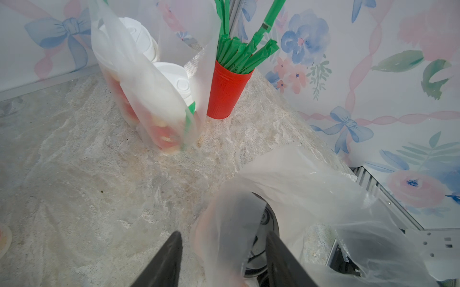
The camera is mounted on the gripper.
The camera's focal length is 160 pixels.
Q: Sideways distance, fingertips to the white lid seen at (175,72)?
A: Seen from the wrist camera, the white lid seen at (175,72) is offset from the fingertips by 7.4 cm to the left.
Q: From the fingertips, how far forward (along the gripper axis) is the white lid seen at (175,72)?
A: In the pointing direction, the distance still to close between the jaws and the white lid seen at (175,72) is 18.9 cm.
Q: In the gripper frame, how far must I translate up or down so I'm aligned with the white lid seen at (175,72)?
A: Viewed through the wrist-mounted camera, the white lid seen at (175,72) is displaced vertically from the gripper's boresight by 7.2 cm up.
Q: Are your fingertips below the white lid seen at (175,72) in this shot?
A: Yes.
